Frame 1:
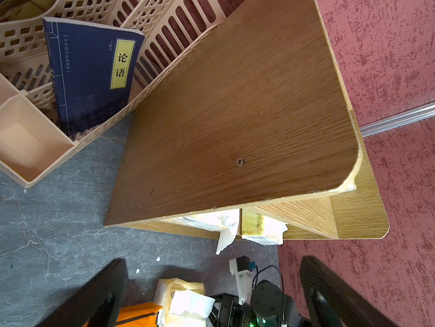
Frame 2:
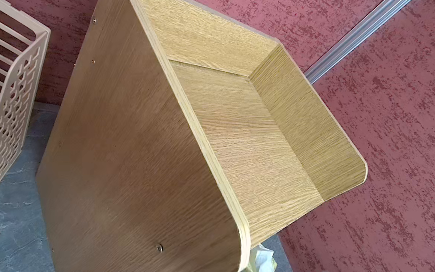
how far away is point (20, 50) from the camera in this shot ~323 mm
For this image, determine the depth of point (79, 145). ~295 mm
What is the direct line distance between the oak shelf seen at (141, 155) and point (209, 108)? ~157 mm
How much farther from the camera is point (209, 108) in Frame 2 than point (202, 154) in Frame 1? 143 mm
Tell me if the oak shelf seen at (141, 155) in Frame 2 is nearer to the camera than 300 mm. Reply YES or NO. YES
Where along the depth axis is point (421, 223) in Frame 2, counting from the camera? ~663 mm
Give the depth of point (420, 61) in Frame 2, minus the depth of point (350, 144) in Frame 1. 591 mm
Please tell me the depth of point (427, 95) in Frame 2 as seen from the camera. ~683 mm
